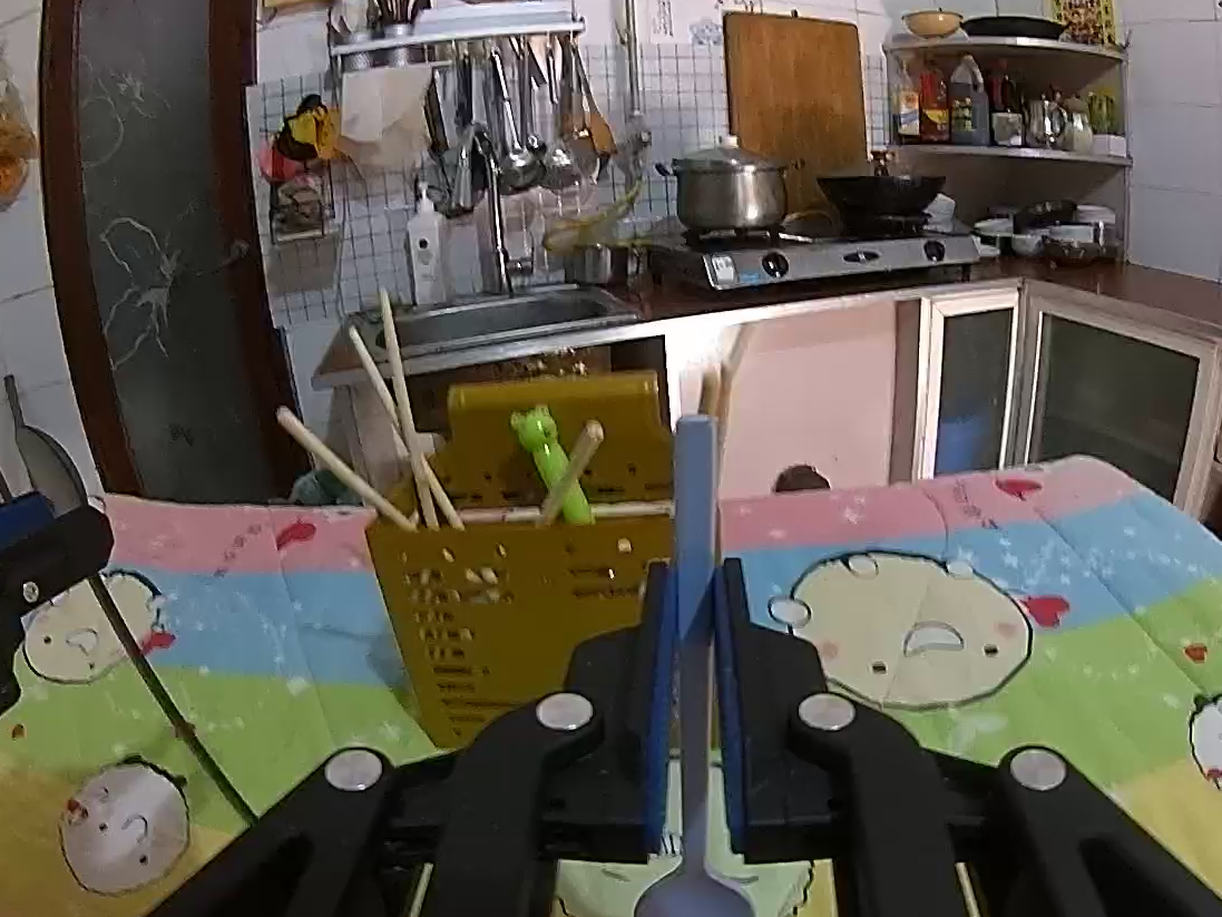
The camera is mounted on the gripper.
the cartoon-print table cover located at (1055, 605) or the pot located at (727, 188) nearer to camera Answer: the cartoon-print table cover
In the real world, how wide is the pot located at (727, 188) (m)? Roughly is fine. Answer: 0.23 m
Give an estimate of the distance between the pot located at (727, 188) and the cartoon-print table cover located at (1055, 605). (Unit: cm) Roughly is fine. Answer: 117 cm
